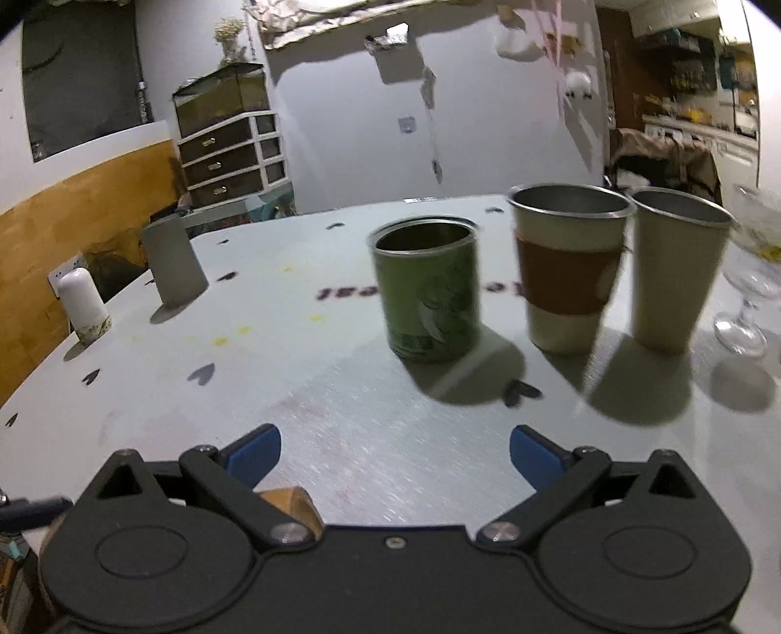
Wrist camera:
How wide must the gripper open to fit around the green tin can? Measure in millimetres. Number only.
64

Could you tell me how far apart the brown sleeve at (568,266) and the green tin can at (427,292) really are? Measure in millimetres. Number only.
84

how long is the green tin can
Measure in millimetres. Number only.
105

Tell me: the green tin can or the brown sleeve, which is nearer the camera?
brown sleeve

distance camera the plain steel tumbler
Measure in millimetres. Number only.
171

